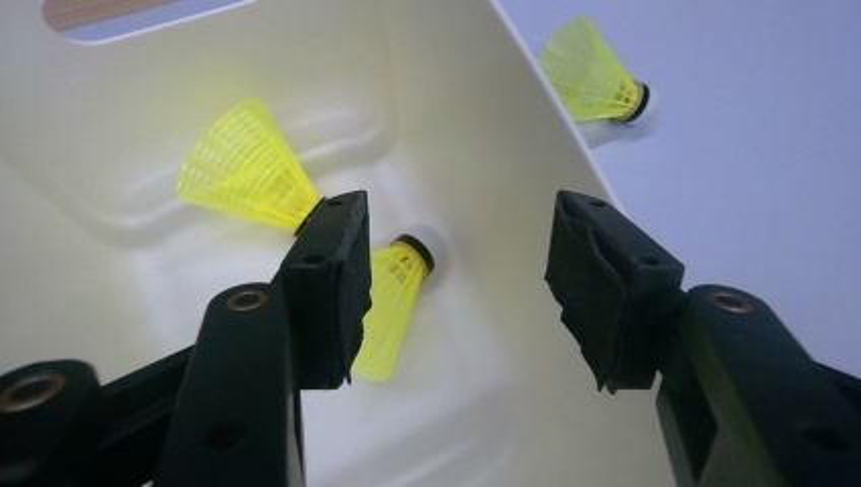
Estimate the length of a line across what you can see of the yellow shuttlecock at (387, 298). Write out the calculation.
Physical size ≈ 7.5 cm
Opposite edges: (358, 373), (412, 237)
Size in the image = √((412 − 358)² + (373 − 237)²) = 146 px
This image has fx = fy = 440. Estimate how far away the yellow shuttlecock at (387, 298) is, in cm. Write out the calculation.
Depth = focal length × physical size / size in the image = 440 × 7.5 / 146 = 22.6 cm
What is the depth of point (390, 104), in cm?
25.9
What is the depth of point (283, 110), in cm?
25.3
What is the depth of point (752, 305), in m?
0.072
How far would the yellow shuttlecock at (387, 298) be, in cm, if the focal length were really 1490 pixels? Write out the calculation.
Depth = focal length × physical size / size in the image = 1490 × 7.5 / 146 = 76.5 cm
